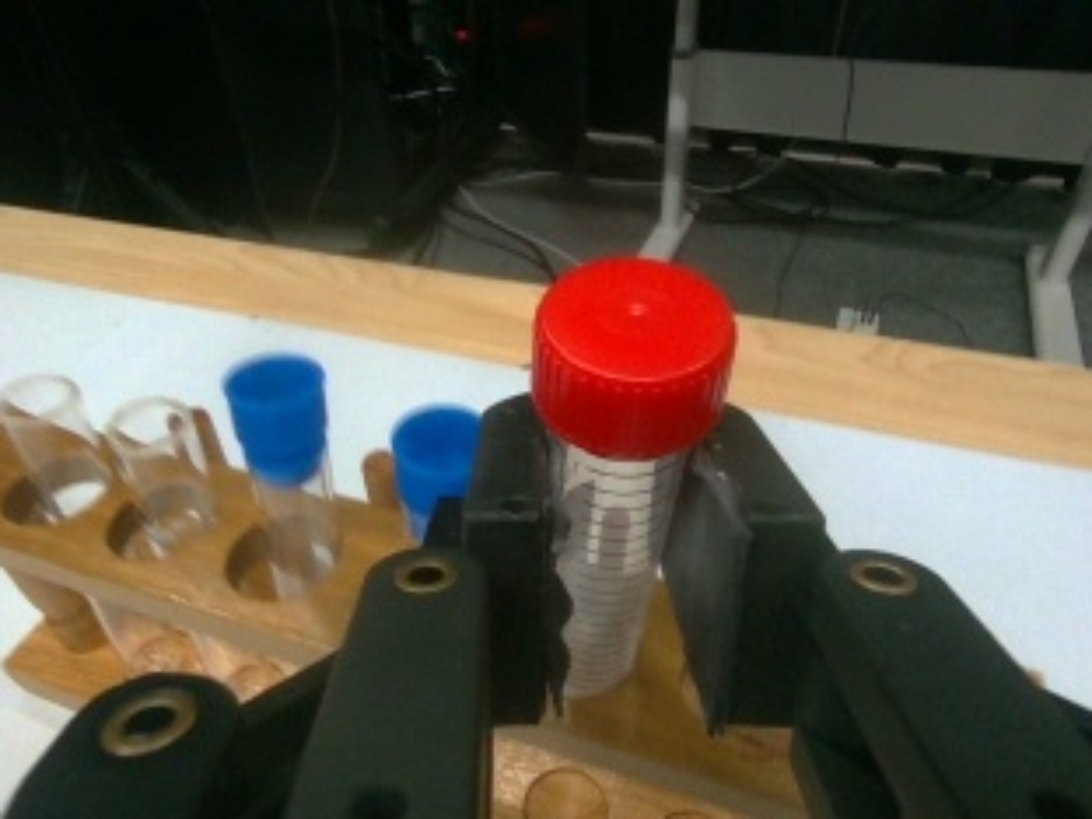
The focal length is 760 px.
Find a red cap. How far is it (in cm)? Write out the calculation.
Pixel: (635, 327)
Edge pixels: (533, 358), (729, 358)
Apparent span = 729 - 533 = 196 px
Real span: about 1.7 cm
Distance from the camera = focal length * real span / apparent span = 760 * 1.7 / 196 = 6.6 cm
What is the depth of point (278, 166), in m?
1.485
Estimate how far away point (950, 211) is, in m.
1.746
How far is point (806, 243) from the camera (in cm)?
166.9
